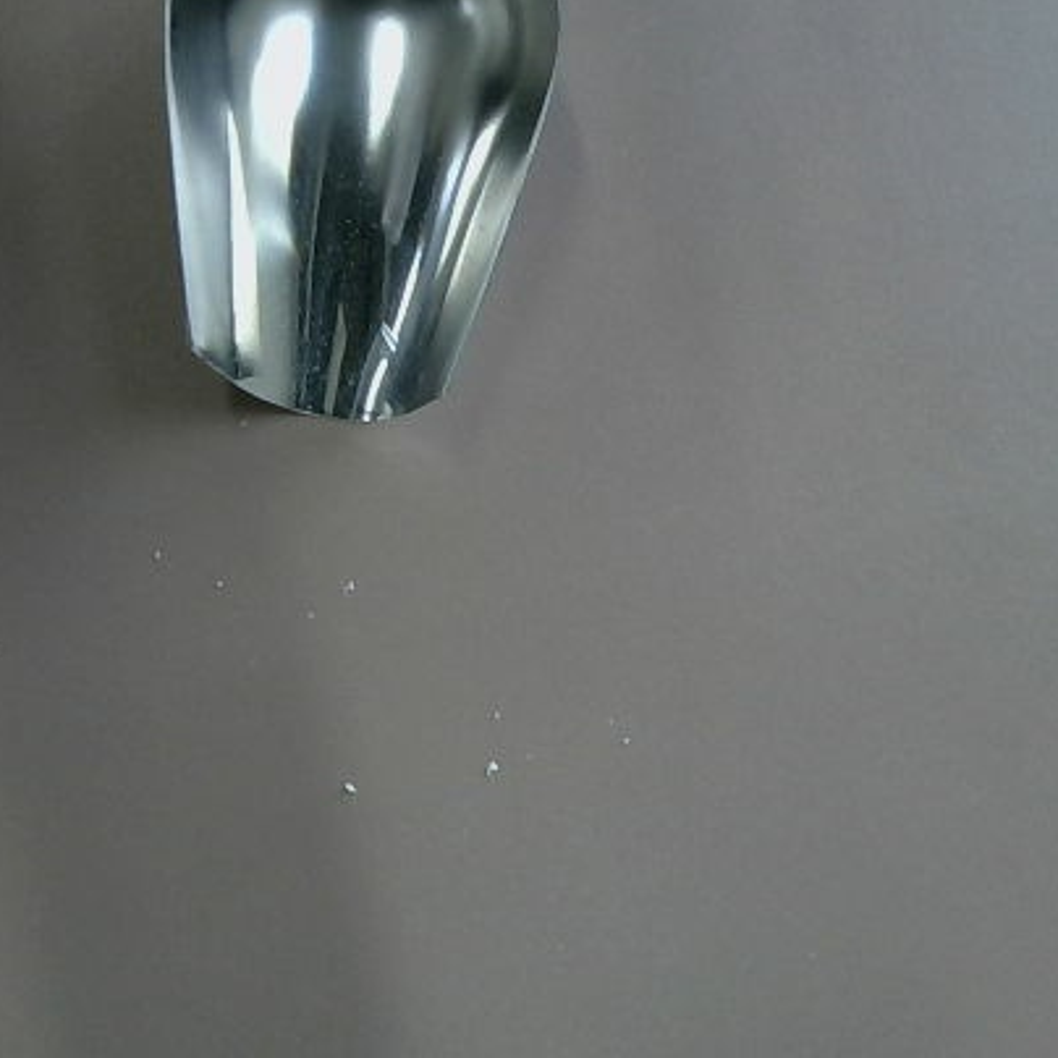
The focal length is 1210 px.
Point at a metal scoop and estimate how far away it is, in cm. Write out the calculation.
Position in the image: (360, 116)
Edge pixels: (168, 111), (546, 111)
Apparent span = 546 − 168 = 378 px
Physical span ≈ 9.3 cm
Distance = focal length × physical span / apparent span = 1210 × 9.3 / 378 = 29.8 cm
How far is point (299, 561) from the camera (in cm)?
33.4
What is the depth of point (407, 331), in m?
0.31
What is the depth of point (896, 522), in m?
0.34
